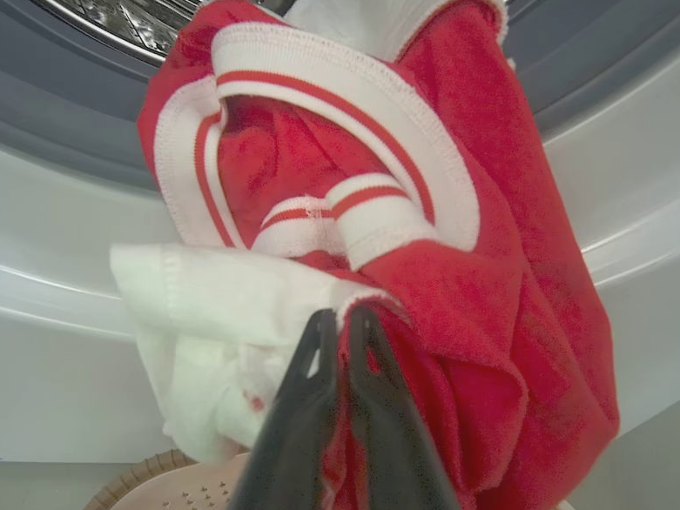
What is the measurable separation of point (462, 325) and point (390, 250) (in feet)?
0.085

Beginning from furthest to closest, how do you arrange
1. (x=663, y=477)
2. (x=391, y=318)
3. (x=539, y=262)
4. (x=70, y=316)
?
(x=663, y=477) > (x=70, y=316) > (x=539, y=262) > (x=391, y=318)

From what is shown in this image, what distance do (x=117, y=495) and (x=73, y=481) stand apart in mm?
172

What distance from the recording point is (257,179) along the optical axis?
14.8cm

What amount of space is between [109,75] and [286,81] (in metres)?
0.103

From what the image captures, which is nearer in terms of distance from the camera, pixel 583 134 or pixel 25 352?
pixel 583 134

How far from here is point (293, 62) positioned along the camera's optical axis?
0.127 metres

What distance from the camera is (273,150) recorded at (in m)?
0.145

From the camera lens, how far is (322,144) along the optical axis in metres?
0.137

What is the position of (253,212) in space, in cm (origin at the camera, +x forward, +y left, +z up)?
(15.2, 3.0, 1.5)

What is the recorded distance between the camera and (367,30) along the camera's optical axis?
0.479 ft

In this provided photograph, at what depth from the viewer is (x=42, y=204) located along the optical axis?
17.0 centimetres

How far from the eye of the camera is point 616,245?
0.185 meters

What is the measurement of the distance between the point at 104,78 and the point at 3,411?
0.241m

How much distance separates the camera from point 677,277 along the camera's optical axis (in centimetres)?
18.3

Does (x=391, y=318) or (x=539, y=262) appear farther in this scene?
(x=539, y=262)

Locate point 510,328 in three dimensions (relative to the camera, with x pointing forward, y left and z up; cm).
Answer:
(11.5, -4.6, -2.0)

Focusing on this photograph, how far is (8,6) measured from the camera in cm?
17.0

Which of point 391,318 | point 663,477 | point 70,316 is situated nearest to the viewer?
point 391,318

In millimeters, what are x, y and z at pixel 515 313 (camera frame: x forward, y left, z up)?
(120, -49, -17)

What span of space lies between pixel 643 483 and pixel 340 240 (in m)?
0.467

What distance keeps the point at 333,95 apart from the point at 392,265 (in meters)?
0.057

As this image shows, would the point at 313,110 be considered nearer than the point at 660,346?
Yes
